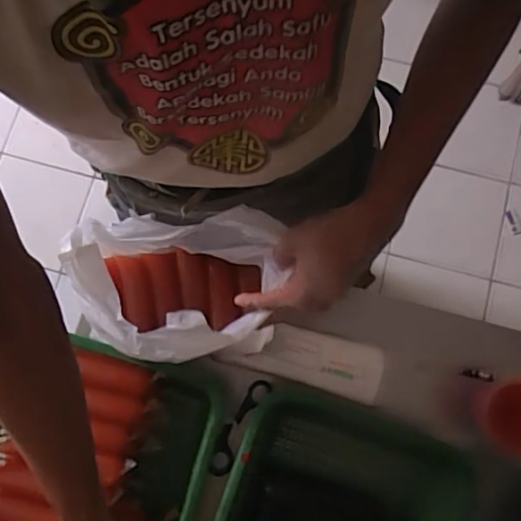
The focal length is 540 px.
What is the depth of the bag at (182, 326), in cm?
61.0
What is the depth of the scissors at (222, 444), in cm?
69.6
